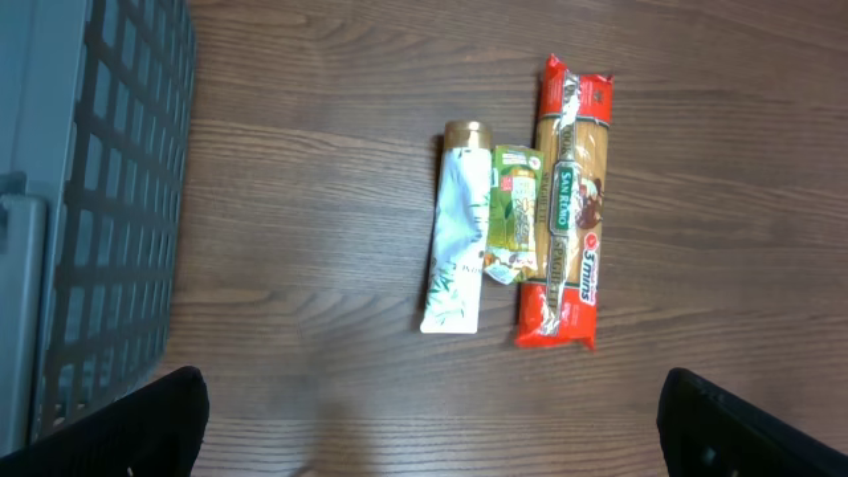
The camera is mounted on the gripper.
the green packet at (510, 265) actual length: 13.8 centimeters
the green packet at (510, 265) grip opening: 4.1 centimeters
the green packet at (510, 265) distance from viewpoint: 42.8 centimeters
